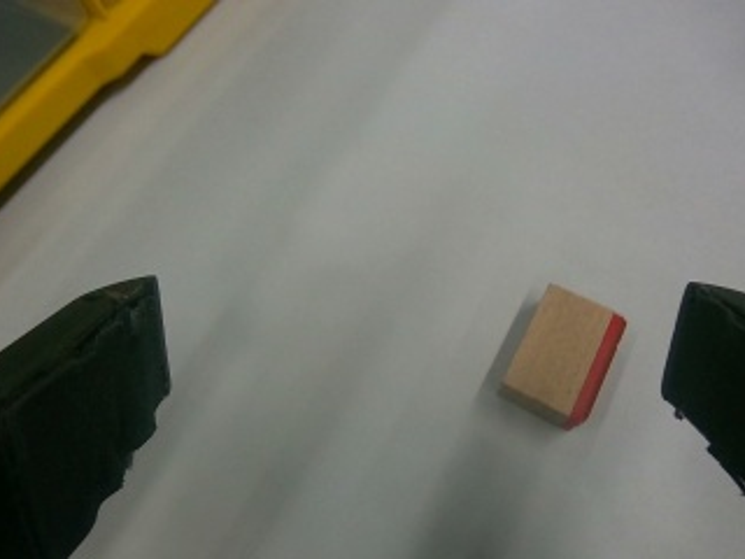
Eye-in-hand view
The block @ <562, 362> measures 24 mm across.
Measured along its longest side, the block @ <562, 362> is about 36 mm.
Looking through the camera, the block @ <562, 362> is about 143 mm away.
